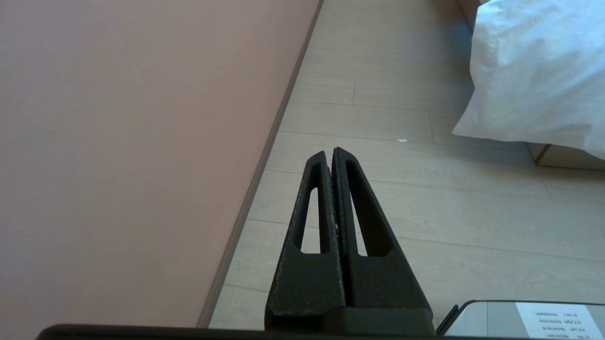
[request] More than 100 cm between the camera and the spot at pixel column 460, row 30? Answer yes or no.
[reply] Yes.
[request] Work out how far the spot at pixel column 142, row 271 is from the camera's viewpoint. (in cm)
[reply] 45.2 cm.
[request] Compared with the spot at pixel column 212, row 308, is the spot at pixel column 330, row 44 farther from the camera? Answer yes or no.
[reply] Yes.
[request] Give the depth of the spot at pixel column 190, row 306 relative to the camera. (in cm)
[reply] 61.8 cm.
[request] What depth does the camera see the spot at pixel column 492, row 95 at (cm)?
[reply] 74.8 cm.
